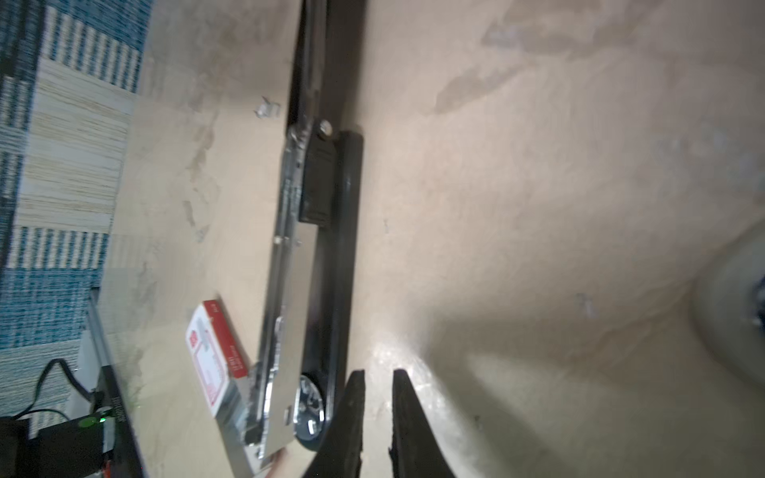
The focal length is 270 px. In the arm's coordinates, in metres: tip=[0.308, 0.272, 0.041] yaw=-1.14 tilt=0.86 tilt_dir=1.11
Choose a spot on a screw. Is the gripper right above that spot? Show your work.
Screw: pixel (325, 126)
Spot straight below the gripper: (409, 370)
Offset right in the picture ≈ -0.029 m
Offset up in the picture ≈ 0.104 m
Picture right, in the arm's axes = (cos(yaw), sin(yaw)) = (cos(-1.14), sin(-1.14)) = (0.418, -0.909)
Picture up, in the arm's axes = (-sin(yaw), cos(yaw)) = (0.909, 0.418)
Move = offset right × picture right + offset up × picture up = -0.029 × (0.418, -0.909) + 0.104 × (0.909, 0.418) = (0.082, 0.070) m
New position = tip + move = (0.308, 0.272) + (0.082, 0.070) = (0.390, 0.342) m
Length of the move = √(0.082² + 0.070²) = 0.108 m
Lined up (within 0.02 m)? 0.108 ≥ 0.02, so no
